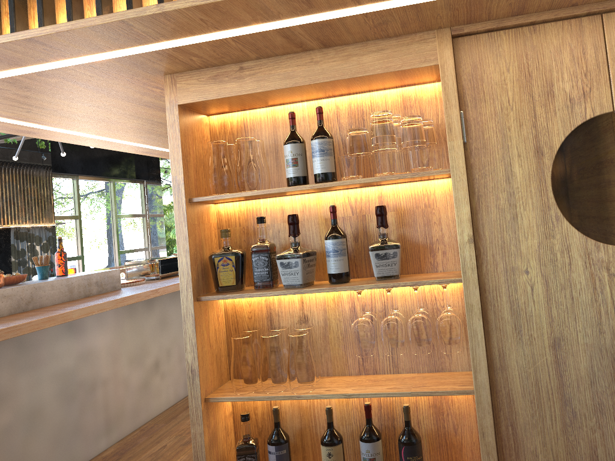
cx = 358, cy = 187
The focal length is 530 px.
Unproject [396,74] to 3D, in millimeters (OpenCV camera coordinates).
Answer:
(136, -411, 1935)

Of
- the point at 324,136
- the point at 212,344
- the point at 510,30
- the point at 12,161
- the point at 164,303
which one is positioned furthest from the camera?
the point at 12,161

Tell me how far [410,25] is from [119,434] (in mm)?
3554

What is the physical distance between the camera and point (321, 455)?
7.01 feet

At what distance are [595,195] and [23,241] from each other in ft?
26.6

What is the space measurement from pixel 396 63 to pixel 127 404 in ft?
11.1

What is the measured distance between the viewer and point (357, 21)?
1.71 metres

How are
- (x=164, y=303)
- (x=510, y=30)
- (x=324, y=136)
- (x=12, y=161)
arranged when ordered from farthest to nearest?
(x=12, y=161)
(x=164, y=303)
(x=324, y=136)
(x=510, y=30)

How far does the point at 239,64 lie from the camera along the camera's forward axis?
2.01 m

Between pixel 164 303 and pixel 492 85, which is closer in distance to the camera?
pixel 492 85

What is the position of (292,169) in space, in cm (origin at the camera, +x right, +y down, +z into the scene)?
(-25, -7, 203)

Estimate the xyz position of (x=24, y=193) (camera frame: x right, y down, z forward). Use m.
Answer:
(-4.83, 0.08, 7.72)

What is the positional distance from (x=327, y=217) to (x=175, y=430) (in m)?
2.64

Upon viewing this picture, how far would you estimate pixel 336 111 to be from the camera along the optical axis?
7.13 ft

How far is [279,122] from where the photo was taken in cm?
222

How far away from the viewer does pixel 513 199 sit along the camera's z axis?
1809 mm

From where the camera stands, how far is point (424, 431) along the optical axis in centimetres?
205

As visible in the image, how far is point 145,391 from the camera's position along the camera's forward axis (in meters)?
4.11

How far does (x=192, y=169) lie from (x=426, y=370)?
121cm

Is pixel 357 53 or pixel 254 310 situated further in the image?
pixel 254 310

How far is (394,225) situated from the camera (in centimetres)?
211

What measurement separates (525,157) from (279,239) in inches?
40.4

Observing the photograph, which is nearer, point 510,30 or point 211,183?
point 510,30
